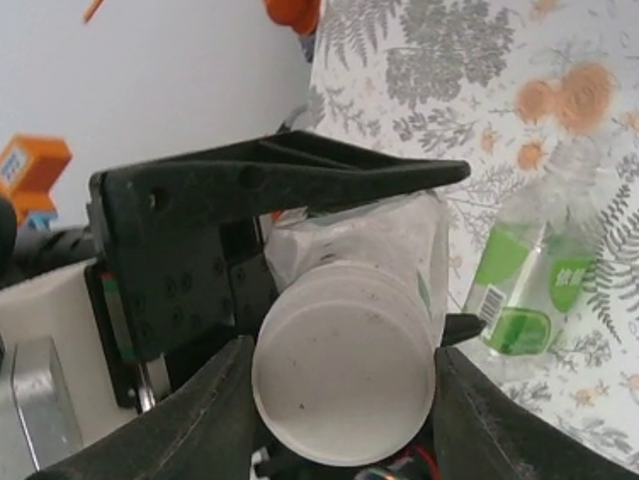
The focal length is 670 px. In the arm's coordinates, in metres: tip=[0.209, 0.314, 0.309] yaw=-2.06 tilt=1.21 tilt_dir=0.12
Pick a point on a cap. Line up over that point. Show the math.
Cap: pixel (344, 377)
Where the gripper would land: (347, 355)
Gap right in the picture ≈ 0.004 m
Gap up in the picture ≈ -0.003 m
Picture right, in the arm's axes = (cos(yaw), sin(yaw)) = (cos(-2.06), sin(-2.06)) = (-0.470, -0.883)
Picture up, in the arm's axes = (-sin(yaw), cos(yaw)) = (0.883, -0.470)
Move = gap right · picture right + gap up · picture up = 0.004 · (-0.470, -0.883) + (-0.003) · (0.883, -0.470) = (-0.005, -0.002) m
Goal = tip + move = (0.209, 0.314) + (-0.005, -0.002) = (0.204, 0.312) m
Distance to move = √((-0.005)² + (-0.002)²) = 0.005 m
Lined up before moving (within 0.02 m)? 0.005 < 0.02, so yes
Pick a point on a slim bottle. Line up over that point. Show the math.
Slim bottle: pixel (531, 281)
Where the gripper would land: (347, 355)
Gap right in the picture ≈ -0.165 m (measured in the arm's xy plane; from this camera angle, the point appears right of the landing spot)
Gap up in the picture ≈ 0.013 m
Picture right, in the arm's axes = (cos(yaw), sin(yaw)) = (cos(-2.06), sin(-2.06)) = (-0.470, -0.883)
Picture up, in the arm's axes = (-sin(yaw), cos(yaw)) = (0.883, -0.470)
Move = gap right · picture right + gap up · picture up = -0.165 · (-0.470, -0.883) + 0.013 · (0.883, -0.470) = (0.089, 0.140) m
Goal = tip + move = (0.209, 0.314) + (0.089, 0.140) = (0.298, 0.454) m
Distance to move = √(0.089² + 0.140²) = 0.166 m
Lined up before moving (within 0.02 m)? 0.166 ≥ 0.02, so no
